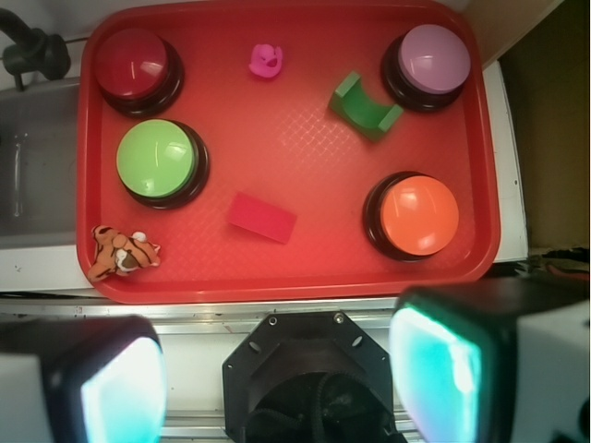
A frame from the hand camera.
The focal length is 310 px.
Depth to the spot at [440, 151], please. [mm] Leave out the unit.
306
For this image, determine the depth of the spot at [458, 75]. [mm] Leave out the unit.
279
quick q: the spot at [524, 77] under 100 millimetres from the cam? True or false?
False.
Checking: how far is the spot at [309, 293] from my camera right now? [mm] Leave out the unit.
283
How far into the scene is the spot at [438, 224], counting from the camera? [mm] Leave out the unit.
268
